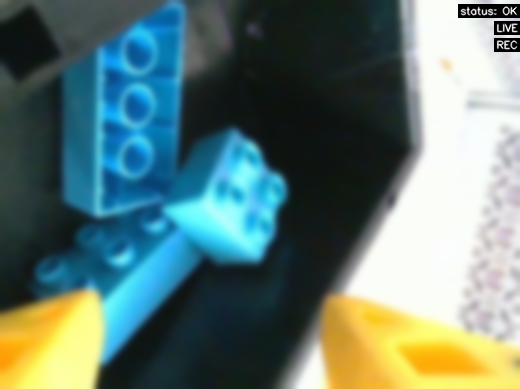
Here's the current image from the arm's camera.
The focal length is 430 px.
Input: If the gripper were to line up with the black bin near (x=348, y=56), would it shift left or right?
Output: Right
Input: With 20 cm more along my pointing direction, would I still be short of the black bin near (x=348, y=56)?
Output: No
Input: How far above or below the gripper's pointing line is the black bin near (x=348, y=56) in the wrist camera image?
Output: Up by 3.6 cm
